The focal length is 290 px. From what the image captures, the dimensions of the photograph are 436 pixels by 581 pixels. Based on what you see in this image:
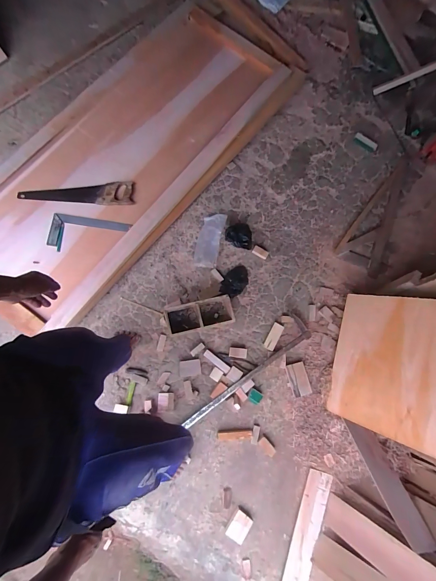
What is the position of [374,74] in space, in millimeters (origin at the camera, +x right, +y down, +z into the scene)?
(932, -1281, 1734)

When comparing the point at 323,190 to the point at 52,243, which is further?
the point at 323,190

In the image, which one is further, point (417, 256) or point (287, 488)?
point (417, 256)

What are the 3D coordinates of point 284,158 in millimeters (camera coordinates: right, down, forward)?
(368, -728, 1610)

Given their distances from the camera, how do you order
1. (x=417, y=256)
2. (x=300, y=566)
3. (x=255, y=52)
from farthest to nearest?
(x=255, y=52) > (x=417, y=256) > (x=300, y=566)

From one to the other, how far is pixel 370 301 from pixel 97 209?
128.4 centimetres

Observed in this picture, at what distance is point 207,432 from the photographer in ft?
4.142

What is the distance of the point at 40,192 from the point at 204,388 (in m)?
1.155

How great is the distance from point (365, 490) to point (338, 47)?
2.332 m

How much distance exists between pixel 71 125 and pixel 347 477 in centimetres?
201.5

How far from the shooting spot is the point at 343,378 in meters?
1.263

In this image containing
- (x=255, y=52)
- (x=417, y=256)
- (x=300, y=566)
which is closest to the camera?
(x=300, y=566)

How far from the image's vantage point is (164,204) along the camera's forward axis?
139.3 cm

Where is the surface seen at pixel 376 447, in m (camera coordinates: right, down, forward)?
(0.633, 0.627, 1.163)

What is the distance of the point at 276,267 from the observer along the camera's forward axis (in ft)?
4.777

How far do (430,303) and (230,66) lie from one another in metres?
1.548

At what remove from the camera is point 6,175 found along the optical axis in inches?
53.75

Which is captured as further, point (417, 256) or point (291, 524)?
point (417, 256)

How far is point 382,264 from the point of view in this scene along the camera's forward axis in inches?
57.44

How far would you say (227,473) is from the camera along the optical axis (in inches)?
48.29

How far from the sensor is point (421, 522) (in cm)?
97.4

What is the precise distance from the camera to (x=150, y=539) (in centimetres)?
120.1

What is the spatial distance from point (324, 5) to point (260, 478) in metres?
2.607
